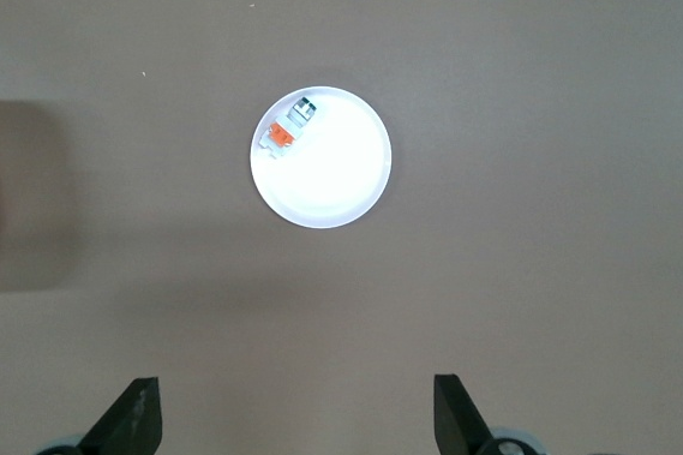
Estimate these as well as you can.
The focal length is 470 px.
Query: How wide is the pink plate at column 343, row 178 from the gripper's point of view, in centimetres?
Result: 18.7 cm
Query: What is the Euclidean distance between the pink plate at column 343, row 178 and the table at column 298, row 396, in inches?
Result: 12.6 in
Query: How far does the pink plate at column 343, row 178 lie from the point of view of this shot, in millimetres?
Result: 627 mm
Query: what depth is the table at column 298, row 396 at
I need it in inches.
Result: 26.3 in
